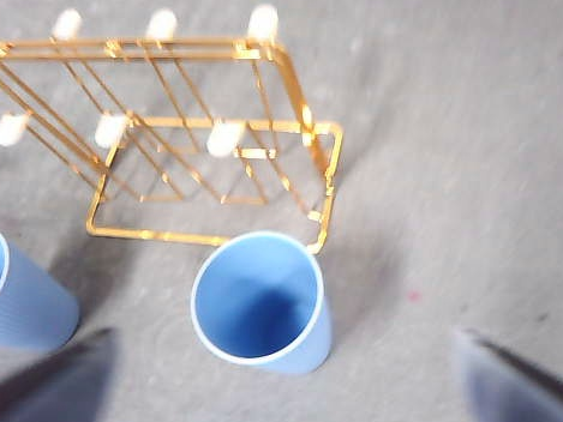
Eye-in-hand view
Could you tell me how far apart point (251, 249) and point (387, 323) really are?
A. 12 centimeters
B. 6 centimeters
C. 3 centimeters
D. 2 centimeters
A
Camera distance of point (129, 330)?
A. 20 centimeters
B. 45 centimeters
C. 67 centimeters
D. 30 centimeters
B
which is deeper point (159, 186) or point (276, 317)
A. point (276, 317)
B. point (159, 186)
B
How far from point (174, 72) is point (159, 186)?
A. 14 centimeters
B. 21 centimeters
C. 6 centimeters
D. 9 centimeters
A
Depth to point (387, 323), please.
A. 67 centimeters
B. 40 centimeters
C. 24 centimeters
B
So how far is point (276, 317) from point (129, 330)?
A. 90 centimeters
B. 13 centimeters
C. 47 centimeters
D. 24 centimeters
B
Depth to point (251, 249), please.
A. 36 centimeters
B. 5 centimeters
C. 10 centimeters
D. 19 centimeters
A
